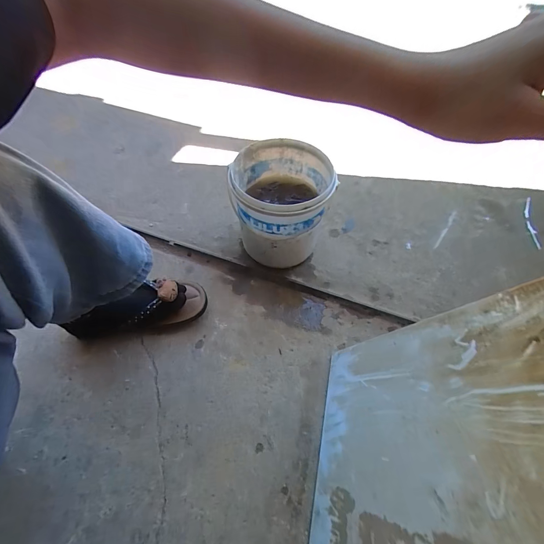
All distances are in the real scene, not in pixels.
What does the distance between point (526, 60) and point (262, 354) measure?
474mm

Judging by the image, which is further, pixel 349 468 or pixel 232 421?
pixel 232 421

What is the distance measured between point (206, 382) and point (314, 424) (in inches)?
7.46

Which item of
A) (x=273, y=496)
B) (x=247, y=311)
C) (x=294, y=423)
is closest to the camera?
(x=273, y=496)

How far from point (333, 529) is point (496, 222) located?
2.469 feet

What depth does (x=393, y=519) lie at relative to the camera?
0.282 metres

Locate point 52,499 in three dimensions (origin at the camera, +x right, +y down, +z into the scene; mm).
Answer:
(-307, 320, 405)

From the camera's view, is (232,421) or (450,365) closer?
(450,365)

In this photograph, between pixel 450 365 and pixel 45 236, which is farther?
pixel 450 365

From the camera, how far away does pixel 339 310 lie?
0.572 m

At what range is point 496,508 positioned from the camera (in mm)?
214

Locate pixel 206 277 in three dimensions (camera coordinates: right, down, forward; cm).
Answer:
(-13.7, 1.2, 60.5)

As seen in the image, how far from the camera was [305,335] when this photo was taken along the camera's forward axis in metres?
0.541

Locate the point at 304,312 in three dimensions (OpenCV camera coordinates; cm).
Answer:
(6.4, 8.0, 56.5)

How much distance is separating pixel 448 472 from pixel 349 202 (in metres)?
0.609

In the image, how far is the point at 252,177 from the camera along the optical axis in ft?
1.924

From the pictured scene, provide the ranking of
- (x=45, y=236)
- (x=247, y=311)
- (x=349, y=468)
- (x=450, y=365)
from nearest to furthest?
1. (x=45, y=236)
2. (x=450, y=365)
3. (x=349, y=468)
4. (x=247, y=311)

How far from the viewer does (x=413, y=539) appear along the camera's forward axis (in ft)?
0.849

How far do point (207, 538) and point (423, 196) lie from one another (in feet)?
2.709

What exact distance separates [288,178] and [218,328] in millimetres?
340

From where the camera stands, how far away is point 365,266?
63.3 cm

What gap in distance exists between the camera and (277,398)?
0.480 m

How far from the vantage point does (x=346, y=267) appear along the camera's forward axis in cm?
62.8
